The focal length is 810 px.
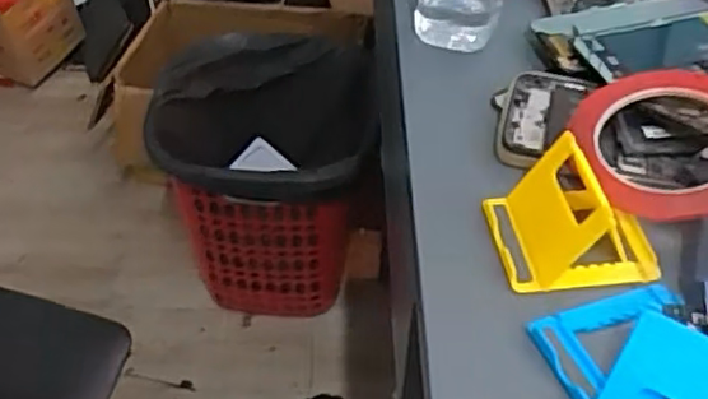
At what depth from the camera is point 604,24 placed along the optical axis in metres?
0.61

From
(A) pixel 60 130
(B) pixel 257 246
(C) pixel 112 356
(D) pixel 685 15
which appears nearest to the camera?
(C) pixel 112 356

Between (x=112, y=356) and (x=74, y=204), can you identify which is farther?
(x=74, y=204)

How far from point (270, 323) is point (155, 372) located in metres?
0.20

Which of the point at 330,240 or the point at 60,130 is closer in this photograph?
the point at 330,240

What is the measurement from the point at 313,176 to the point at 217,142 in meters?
0.28

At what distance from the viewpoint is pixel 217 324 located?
1.34 metres

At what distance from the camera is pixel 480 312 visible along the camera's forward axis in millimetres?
459

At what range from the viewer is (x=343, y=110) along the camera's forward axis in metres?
1.28

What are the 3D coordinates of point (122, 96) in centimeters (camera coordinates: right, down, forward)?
(-41.2, -18.4, 140.1)

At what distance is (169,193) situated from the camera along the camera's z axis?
1539 mm

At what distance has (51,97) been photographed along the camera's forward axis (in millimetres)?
1777

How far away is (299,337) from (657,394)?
94.2 cm

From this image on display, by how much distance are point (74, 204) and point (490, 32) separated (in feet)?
3.62

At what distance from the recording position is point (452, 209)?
51.7cm

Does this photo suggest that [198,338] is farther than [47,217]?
No

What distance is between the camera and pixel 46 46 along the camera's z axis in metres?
1.75

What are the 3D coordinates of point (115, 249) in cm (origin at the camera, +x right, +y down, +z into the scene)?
(-43.6, 9.2, 144.6)

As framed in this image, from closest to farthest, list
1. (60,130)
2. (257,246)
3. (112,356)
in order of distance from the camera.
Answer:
1. (112,356)
2. (257,246)
3. (60,130)

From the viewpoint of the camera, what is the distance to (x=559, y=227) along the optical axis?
46.2 cm

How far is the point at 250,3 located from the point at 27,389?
1188mm

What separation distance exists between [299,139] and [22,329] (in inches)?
31.60

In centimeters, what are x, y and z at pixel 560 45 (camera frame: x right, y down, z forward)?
(14.8, -11.2, 59.9)
